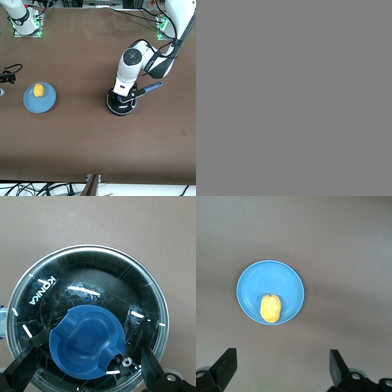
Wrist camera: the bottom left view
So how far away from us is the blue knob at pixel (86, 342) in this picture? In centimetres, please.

14.7cm

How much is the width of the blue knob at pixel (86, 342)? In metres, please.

0.051m

